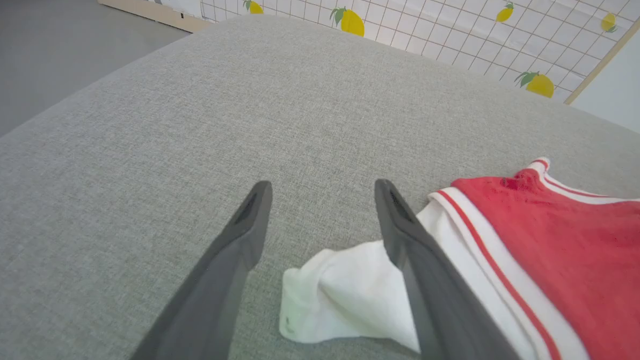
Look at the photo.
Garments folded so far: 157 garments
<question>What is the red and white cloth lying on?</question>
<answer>a grey fabric-like surface</answer>
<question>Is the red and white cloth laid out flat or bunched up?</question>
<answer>The cloth is bunched up.</answer>
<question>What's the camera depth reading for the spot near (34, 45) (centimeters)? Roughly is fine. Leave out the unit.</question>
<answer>80</answer>
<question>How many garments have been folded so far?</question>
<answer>So far, 157 garments have been folded.</answer>
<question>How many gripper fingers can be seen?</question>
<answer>There are two gripper fingers in view.</answer>
